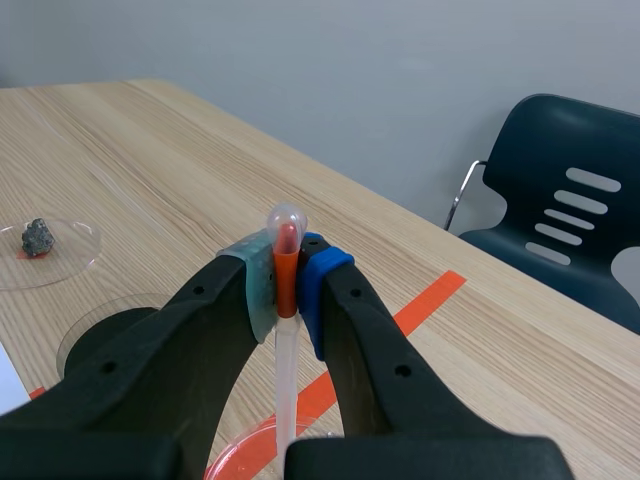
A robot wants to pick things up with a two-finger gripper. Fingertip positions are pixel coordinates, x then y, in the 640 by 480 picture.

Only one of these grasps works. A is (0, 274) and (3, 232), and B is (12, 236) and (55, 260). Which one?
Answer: B

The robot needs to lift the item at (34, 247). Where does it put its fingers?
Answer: [[8, 253], [69, 238]]

